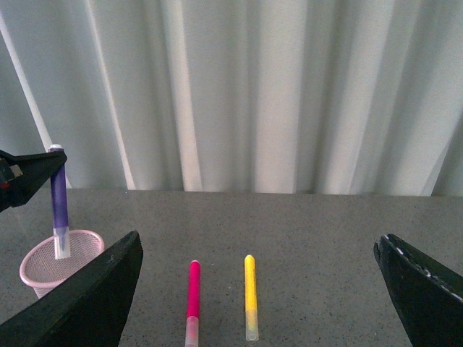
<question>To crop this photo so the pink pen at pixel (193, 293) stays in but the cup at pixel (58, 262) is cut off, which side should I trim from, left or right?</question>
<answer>Left</answer>
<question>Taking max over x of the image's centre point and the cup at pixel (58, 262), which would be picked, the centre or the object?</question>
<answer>The centre</answer>
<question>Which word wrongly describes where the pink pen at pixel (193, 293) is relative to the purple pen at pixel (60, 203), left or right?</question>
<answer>Left</answer>
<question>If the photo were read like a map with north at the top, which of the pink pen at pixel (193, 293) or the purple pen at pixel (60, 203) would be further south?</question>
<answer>The pink pen</answer>
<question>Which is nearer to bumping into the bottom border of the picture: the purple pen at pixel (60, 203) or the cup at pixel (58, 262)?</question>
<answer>The cup</answer>
